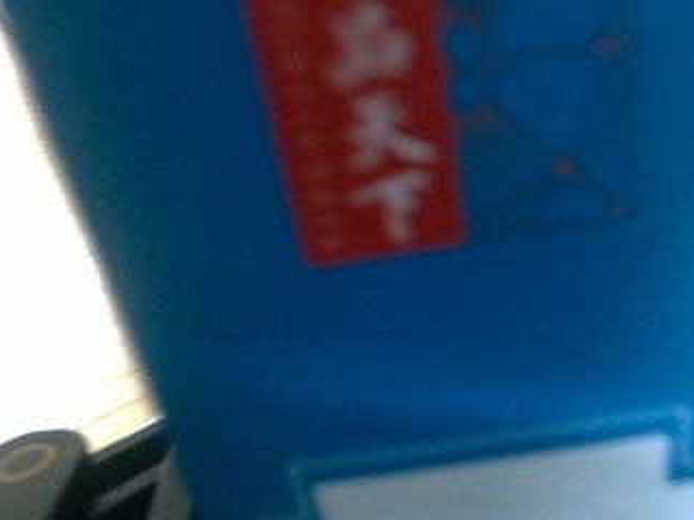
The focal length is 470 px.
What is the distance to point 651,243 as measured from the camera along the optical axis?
0.140 ft

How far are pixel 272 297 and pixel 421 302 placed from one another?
16 mm

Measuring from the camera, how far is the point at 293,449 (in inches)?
2.17

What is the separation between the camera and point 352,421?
0.05 metres

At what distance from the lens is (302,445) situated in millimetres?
55

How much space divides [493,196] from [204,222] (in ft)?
0.09

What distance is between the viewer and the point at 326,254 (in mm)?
48

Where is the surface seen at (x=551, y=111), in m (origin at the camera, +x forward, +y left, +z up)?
(0.041, -0.018, 0.013)

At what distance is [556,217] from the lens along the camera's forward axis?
0.143 ft

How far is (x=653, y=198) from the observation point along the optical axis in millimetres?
41

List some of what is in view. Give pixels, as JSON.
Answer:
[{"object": "blue book", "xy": [491, 326]}]

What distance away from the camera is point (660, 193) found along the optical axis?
4.1cm

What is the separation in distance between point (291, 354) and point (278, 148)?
2.2 cm

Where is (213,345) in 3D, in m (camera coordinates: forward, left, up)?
(0.052, 0.014, -0.009)
